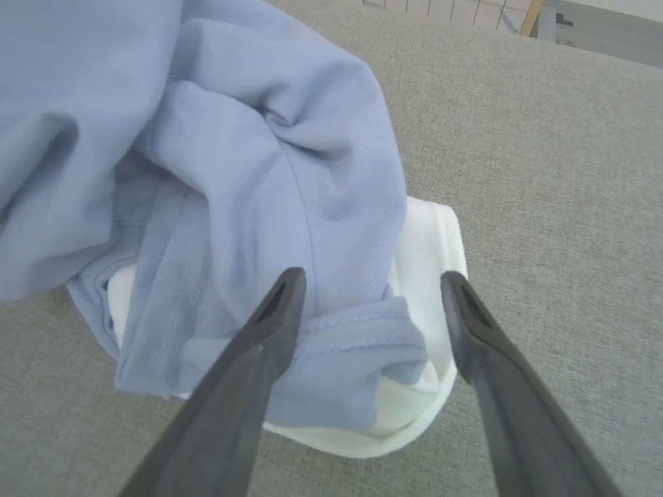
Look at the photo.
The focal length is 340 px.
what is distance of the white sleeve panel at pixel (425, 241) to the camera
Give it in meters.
Somewhere near 0.139 m.
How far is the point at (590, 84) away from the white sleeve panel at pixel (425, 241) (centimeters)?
Close to 20.0 cm.
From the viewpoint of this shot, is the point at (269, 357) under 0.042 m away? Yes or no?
No.
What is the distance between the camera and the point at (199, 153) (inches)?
That's 4.9 in.
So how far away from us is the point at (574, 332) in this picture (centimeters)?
Roughly 14.3 cm from the viewpoint.
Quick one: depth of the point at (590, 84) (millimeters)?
The depth is 220 mm.
